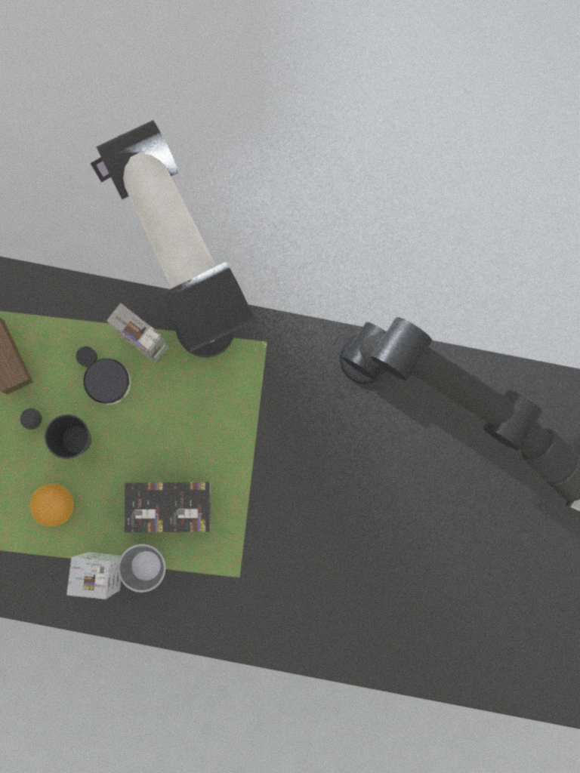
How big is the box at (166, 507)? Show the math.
Physical size ≈ 15.3 cm
Endpoints: (124, 507), (210, 507)
Size in the image = 210 − 124 = 86 px
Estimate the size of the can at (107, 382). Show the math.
Physical size ≈ 8.7 cm
Endpoints: (90, 364), (123, 398)
Size in the image = √((123 − 90)² + (398 − 364)²) = 47 px
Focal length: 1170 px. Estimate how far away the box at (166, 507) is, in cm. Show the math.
Depth = focal length × physical size ÷ size in the image = 1170 × 15.3 ÷ 86 = 208.2 cm
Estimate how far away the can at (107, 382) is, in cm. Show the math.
Depth = focal length × physical size ÷ size in the image = 1170 × 8.7 ÷ 47 = 216.6 cm
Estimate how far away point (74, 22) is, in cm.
308.5
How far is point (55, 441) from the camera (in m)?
2.128
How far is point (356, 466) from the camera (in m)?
2.188
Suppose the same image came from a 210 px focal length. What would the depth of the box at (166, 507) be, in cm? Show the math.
Depth = focal length × physical size ÷ size in the image = 210 × 15.3 ÷ 86 = 37.4 cm
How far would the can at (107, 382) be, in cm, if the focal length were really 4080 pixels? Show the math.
Depth = focal length × physical size ÷ size in the image = 4080 × 8.7 ÷ 47 = 755.2 cm
